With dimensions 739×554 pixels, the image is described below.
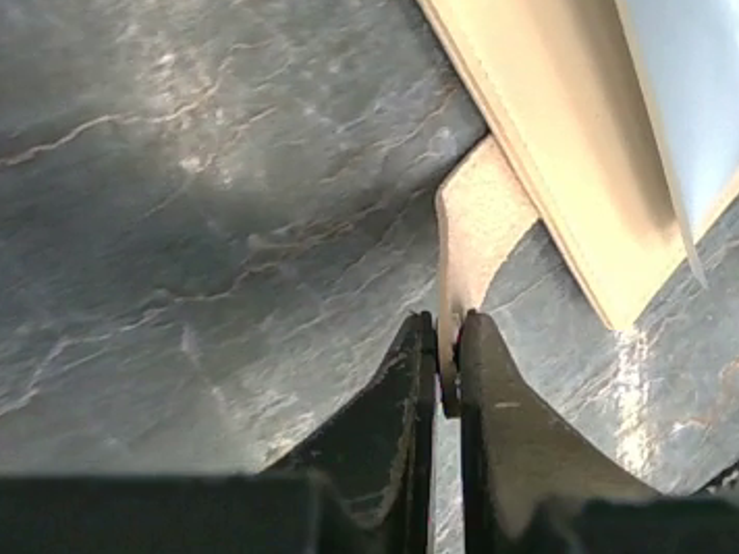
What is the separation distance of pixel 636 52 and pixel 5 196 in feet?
0.39

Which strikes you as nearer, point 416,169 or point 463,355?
point 463,355

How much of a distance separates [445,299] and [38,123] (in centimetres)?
7.2

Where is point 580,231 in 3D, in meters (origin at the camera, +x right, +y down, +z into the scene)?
(0.047, -0.010, 0.176)

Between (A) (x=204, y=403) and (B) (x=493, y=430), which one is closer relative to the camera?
(B) (x=493, y=430)

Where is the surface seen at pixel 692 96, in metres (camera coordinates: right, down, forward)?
(0.074, -0.041, 0.177)

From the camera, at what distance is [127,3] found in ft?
0.39

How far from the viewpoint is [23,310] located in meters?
0.13

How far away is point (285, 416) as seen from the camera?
15.8 centimetres

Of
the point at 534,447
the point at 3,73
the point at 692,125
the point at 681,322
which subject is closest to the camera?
the point at 534,447

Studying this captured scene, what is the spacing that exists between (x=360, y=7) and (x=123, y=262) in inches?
2.25

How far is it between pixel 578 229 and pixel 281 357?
0.231 feet

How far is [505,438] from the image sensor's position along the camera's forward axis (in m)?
0.09

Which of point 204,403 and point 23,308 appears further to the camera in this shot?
point 204,403

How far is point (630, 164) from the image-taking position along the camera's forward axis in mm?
179

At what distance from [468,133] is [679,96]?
54 mm

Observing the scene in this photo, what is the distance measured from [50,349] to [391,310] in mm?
62

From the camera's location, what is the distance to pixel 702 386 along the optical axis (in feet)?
0.77

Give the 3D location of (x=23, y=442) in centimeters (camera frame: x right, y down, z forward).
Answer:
(-5.3, 2.6, 13.4)

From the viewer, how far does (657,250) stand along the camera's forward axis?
195mm

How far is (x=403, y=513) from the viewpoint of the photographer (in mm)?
71

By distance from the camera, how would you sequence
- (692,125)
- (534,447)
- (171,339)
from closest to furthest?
(534,447)
(171,339)
(692,125)

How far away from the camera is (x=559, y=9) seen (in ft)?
0.50
